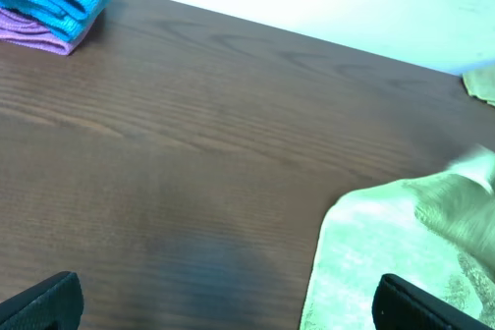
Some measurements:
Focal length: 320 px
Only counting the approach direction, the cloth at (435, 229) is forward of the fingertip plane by 7.2 inches.
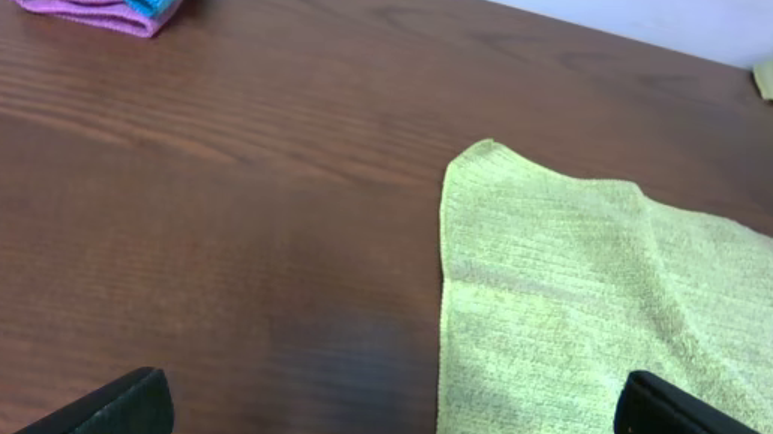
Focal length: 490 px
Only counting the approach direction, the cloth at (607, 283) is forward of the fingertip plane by 7.6 inches.
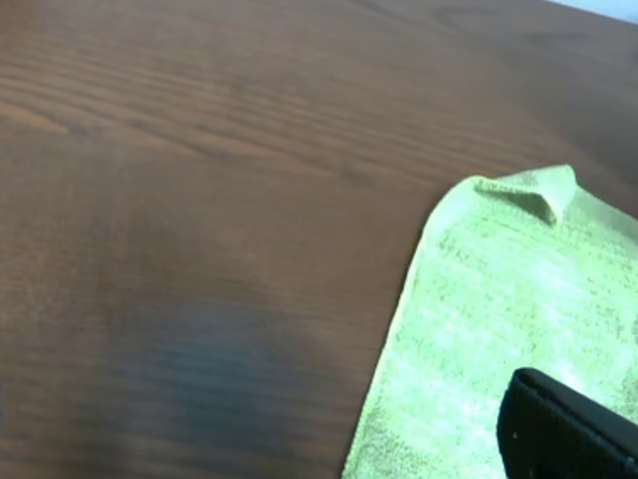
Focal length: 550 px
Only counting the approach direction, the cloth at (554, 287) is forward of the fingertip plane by 7.6 inches.
